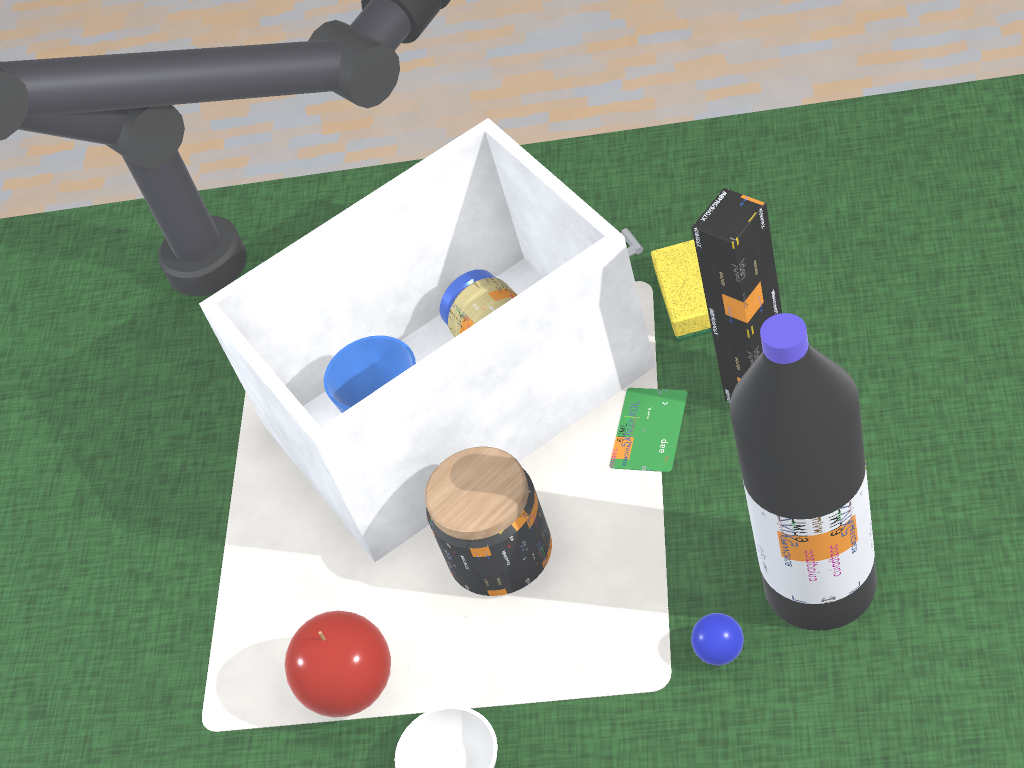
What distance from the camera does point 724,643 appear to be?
4.410ft

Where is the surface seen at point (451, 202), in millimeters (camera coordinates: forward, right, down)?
(1577, -54, -161)

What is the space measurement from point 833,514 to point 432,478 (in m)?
0.33

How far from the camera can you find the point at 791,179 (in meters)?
1.67

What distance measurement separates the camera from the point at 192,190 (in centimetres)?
167.4

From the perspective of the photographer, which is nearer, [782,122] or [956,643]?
[956,643]

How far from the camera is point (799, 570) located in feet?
4.29

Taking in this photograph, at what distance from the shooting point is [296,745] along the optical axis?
140.7 centimetres

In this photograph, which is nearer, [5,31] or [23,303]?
[23,303]

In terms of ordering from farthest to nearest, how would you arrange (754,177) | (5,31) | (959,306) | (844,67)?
(5,31) → (844,67) → (754,177) → (959,306)

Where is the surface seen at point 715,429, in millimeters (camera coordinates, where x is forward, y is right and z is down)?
(1511, 173, 39)

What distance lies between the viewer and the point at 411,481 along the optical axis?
57.64 inches

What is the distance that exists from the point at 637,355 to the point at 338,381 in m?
0.26

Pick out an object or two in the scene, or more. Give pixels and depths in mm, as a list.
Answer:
- jar (488, 521): 1381 mm
- bottle (805, 479): 1216 mm

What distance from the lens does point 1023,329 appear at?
1.51 metres

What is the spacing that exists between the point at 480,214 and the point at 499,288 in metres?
0.08

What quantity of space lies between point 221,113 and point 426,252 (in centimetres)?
188.0

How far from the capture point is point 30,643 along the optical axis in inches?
60.02
